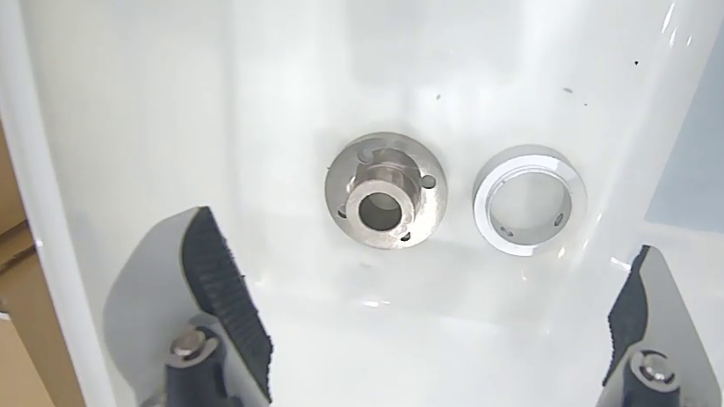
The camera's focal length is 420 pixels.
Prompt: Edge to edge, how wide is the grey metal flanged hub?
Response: Around 0.055 metres.

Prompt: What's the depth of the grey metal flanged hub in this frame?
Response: Around 0.182 metres.

